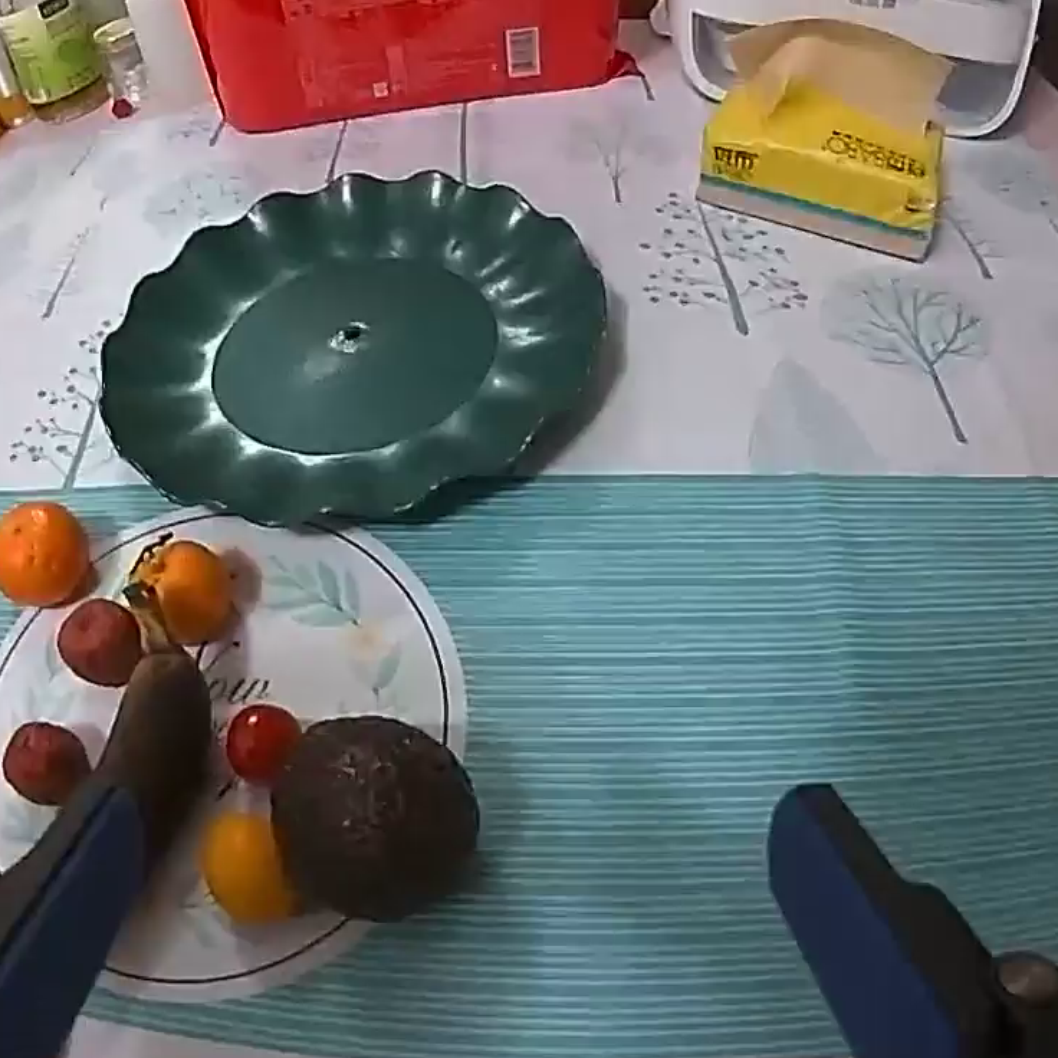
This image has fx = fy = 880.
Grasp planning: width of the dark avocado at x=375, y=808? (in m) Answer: 0.052 m.
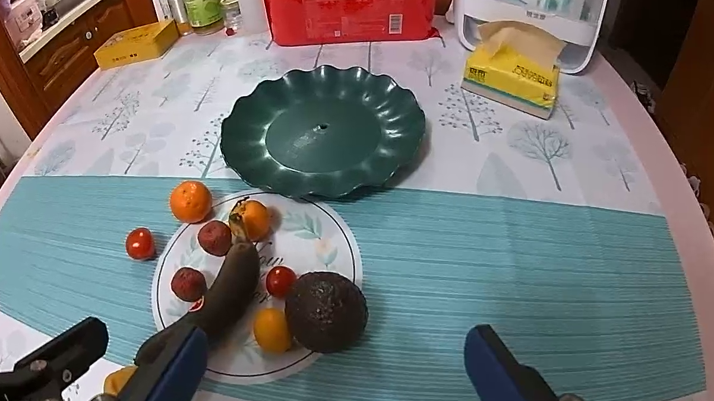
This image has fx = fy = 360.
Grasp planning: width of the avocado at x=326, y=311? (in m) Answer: 0.059 m.
